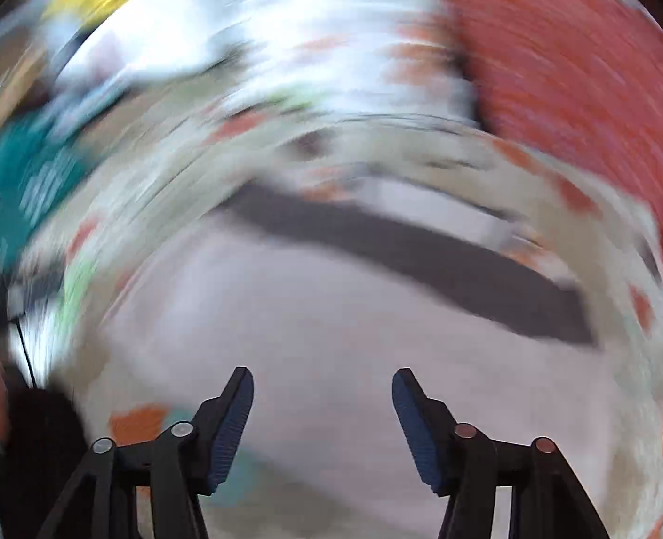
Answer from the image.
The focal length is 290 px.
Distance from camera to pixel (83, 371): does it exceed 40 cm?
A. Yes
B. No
B
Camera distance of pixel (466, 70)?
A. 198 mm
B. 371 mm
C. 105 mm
B
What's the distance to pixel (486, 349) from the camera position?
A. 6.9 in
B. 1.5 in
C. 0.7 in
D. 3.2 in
A
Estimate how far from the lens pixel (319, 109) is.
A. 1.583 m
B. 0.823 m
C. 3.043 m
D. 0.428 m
D
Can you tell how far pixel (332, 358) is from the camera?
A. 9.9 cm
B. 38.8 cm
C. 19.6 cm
C
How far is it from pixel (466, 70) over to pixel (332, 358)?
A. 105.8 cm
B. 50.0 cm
B
